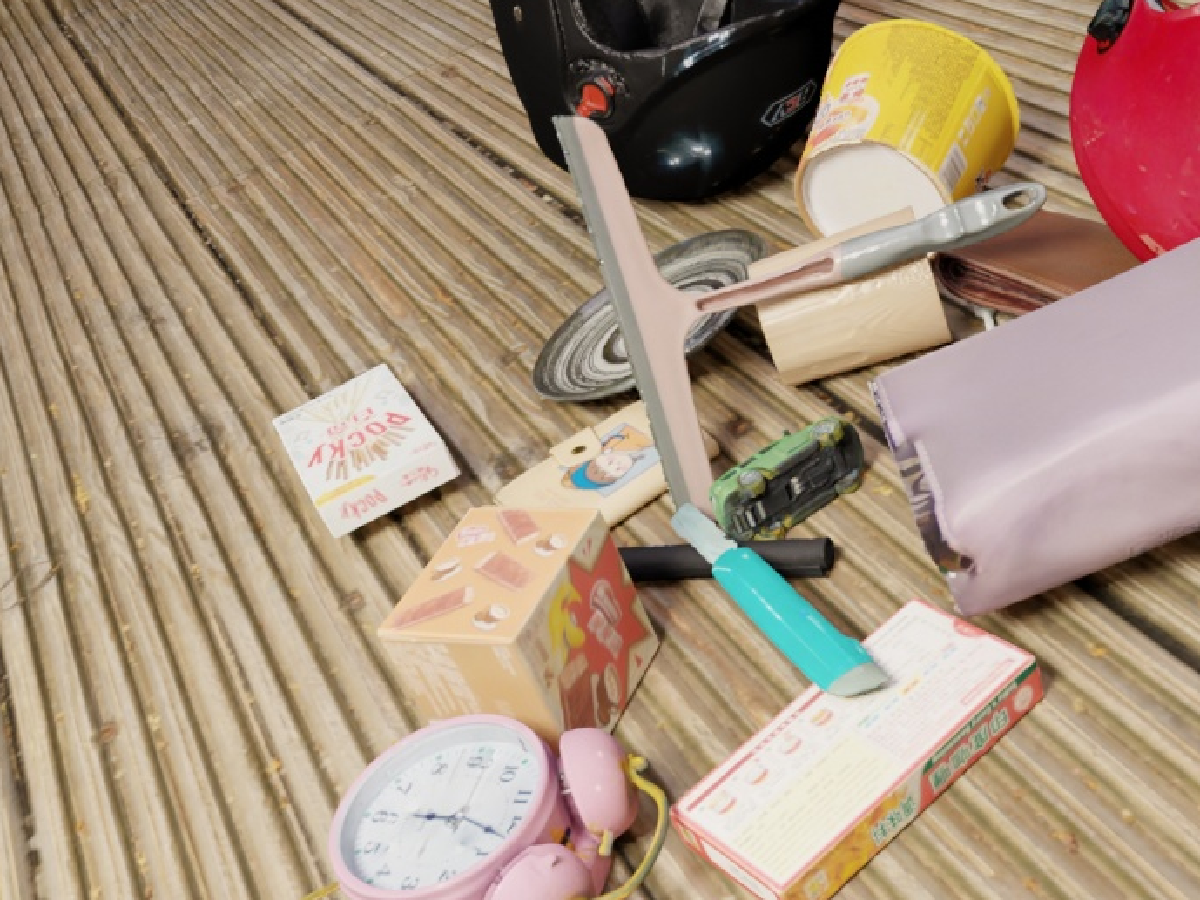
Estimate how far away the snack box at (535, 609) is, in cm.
77.1
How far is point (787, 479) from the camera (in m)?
0.841
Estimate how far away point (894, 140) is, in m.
0.990
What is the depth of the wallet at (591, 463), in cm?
93.9
